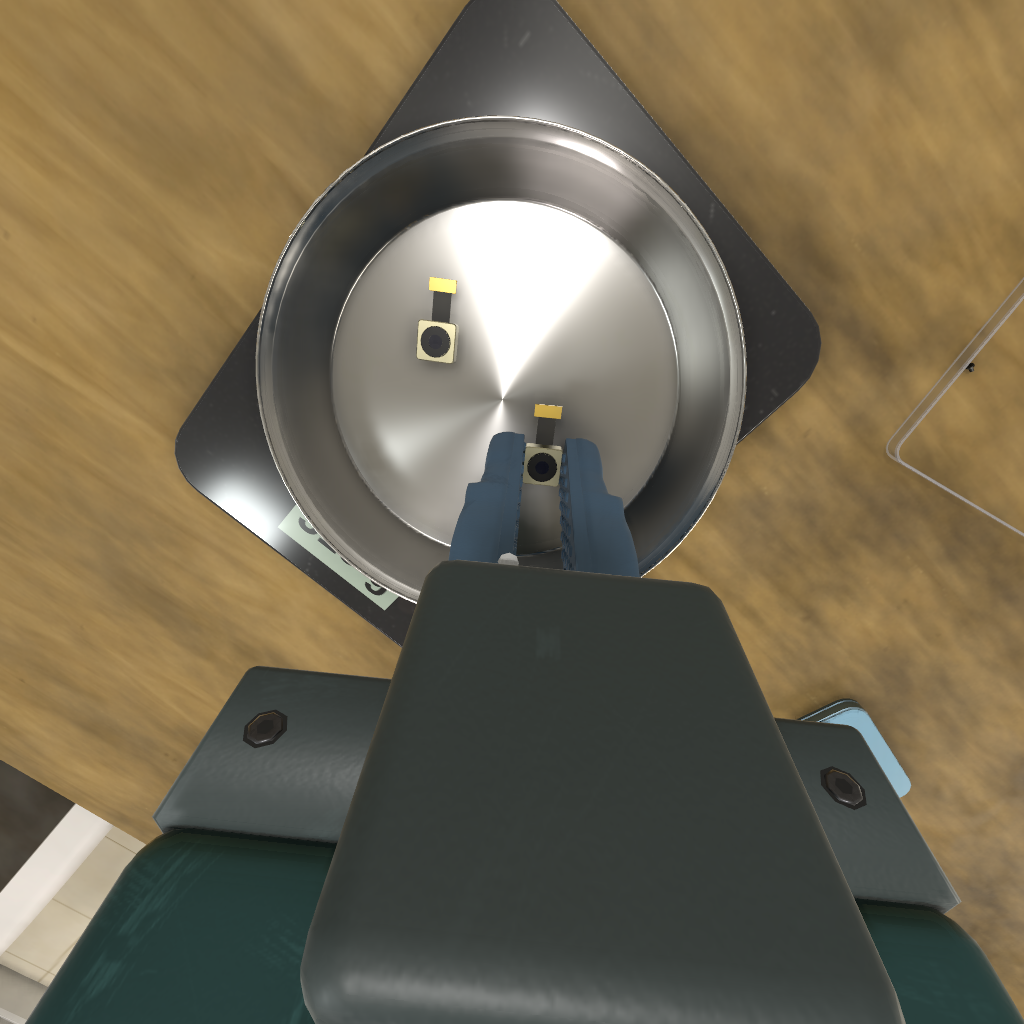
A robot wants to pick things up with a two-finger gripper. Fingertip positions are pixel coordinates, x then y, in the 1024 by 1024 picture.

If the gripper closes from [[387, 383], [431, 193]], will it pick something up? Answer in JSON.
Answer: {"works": false, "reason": "slips"}

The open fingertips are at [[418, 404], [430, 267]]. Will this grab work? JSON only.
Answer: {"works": true}

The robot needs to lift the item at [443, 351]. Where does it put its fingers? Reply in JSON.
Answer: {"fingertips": [[388, 329], [489, 353]]}

